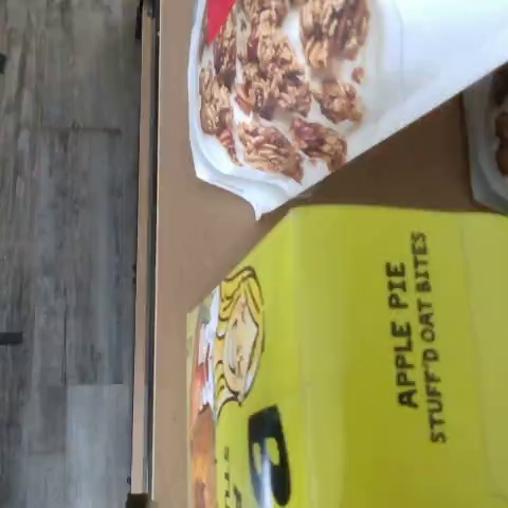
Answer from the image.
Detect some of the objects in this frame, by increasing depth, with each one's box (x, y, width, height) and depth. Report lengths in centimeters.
yellow snack box: [186, 206, 322, 302]; 12.3 cm
white granola bag: [187, 0, 321, 218]; 20.8 cm

